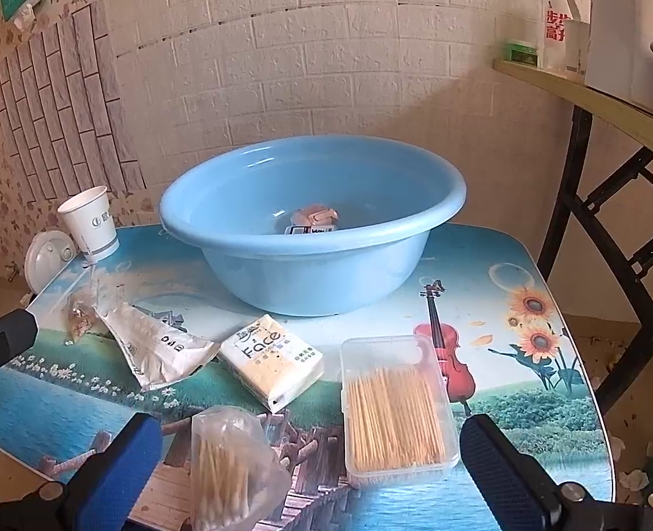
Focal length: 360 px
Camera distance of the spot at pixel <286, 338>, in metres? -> The spot at pixel <286, 338> sits about 0.231 metres away.
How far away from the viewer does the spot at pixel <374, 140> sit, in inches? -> Roughly 14.7 inches from the viewpoint.
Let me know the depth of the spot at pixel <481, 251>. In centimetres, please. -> Somewhere near 35.4 centimetres.
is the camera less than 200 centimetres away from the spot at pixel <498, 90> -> yes
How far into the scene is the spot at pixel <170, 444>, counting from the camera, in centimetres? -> It's 18.7 centimetres away.
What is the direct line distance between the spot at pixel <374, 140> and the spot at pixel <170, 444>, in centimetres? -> Around 34.6 centimetres, point to point.
